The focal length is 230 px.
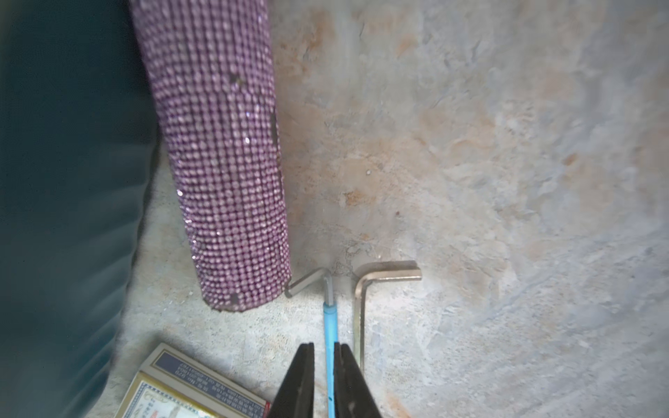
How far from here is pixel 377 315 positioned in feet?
0.392

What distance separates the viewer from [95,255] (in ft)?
0.270

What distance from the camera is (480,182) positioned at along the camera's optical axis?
3.97 inches

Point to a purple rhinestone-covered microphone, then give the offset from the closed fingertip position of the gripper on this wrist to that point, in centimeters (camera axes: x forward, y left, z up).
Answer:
(224,163), offset (-2.4, 3.1, 6.5)

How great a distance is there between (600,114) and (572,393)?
0.137m

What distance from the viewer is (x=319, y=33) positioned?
0.089m

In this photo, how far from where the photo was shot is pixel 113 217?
8.5 cm

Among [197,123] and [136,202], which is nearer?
[197,123]

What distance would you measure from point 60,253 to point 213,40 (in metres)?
0.072

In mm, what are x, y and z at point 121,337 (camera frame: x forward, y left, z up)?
(129, 114, -63)

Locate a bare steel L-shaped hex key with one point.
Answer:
(359, 315)

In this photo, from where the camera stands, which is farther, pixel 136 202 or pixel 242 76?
pixel 136 202

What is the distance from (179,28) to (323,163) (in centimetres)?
6.0

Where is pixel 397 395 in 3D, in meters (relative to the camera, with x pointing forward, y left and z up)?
(0.132, -0.039, -0.096)

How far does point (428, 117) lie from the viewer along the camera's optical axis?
95mm

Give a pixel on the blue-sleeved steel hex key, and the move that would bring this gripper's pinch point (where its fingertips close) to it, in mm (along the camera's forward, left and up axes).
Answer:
(330, 326), offset (24, -1, -2)

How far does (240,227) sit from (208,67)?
0.044 m

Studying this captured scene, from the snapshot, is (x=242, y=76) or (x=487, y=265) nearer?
(x=242, y=76)

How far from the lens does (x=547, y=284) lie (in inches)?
4.43

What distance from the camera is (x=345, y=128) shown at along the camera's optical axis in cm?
9.7
